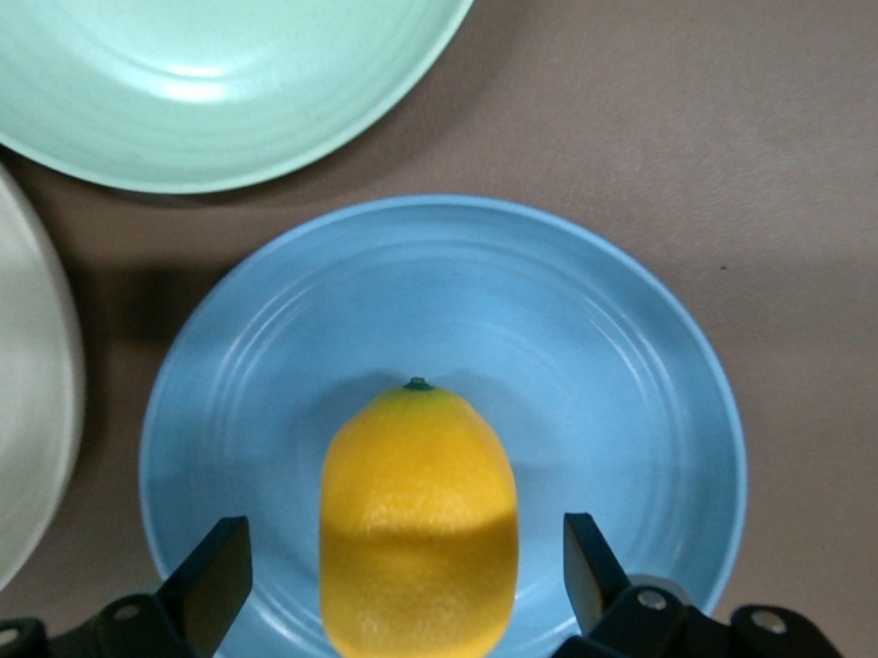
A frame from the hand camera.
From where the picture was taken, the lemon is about 13.9 cm away.
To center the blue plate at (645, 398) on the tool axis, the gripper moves 8.0 cm to the right and 3.5 cm up.
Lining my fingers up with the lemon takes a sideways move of 0.4 cm to the right.
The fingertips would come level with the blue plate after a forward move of 1.9 cm.
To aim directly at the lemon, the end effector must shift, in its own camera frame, up.
